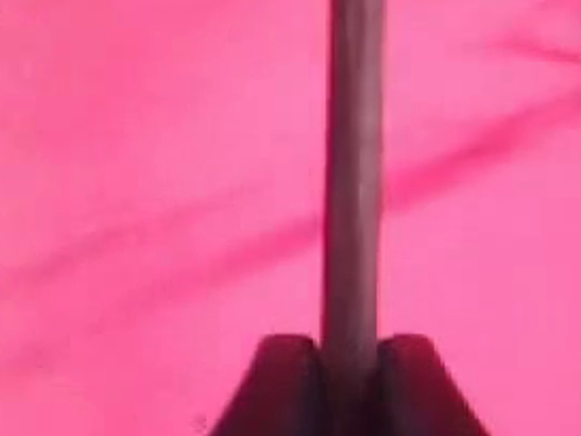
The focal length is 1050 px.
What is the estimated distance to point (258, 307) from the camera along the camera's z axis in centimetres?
19.5

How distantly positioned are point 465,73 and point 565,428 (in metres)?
0.07

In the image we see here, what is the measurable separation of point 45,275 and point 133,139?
0.03m

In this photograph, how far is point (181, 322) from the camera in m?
0.19

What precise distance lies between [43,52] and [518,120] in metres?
0.09

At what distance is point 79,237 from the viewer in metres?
0.19

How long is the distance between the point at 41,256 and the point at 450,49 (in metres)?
0.08

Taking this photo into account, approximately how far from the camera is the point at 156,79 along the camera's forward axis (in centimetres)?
18.5

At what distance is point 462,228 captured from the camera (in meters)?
0.20

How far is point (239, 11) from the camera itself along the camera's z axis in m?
0.18

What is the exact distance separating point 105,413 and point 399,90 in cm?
7.9

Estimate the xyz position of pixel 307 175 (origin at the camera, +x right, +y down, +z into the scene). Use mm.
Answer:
(3, -8, 192)

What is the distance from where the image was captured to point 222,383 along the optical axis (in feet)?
0.64

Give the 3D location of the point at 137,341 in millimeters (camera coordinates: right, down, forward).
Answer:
(-27, 22, 192)

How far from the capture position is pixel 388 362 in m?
0.11

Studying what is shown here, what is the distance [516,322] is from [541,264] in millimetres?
12

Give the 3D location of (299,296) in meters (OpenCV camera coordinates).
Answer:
(0.002, 0.014, 0.196)

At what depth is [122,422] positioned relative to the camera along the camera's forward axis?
19.4 cm
